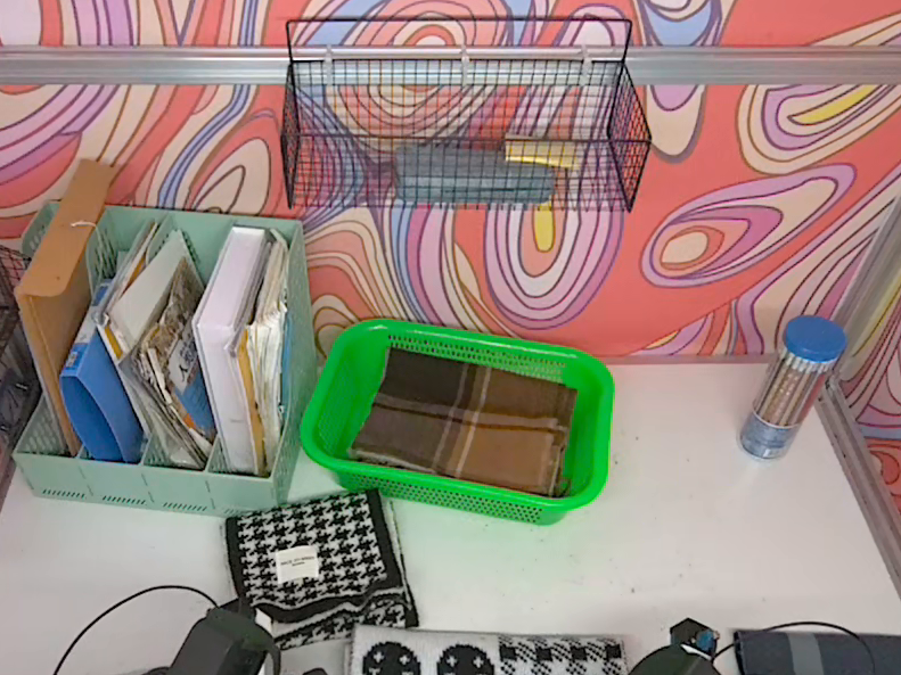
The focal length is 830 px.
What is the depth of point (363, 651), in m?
0.890
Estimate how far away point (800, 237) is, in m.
1.110
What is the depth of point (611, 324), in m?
1.218
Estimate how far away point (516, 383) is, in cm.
112.5
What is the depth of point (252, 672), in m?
0.638
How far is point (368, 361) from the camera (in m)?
1.139
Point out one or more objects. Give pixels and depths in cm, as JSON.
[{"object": "white book", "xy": [242, 315], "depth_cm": 90.6}, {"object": "clear bottle blue cap", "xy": [813, 344], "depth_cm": 98.1}]
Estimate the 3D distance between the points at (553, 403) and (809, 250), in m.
0.406
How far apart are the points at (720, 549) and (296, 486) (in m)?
0.539
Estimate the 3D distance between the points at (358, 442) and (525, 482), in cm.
21.6
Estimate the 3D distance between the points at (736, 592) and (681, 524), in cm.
10.9
